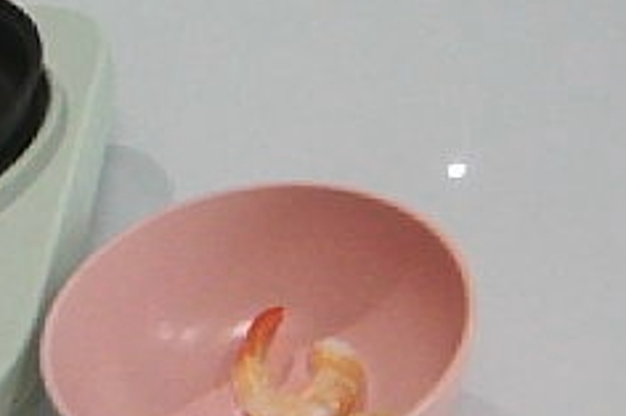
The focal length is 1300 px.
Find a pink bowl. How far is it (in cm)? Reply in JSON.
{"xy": [147, 327], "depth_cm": 43.8}
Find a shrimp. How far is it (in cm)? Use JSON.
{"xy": [335, 393], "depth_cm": 42.7}
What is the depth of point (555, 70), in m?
0.59
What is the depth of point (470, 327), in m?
0.38
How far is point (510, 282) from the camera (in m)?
0.48
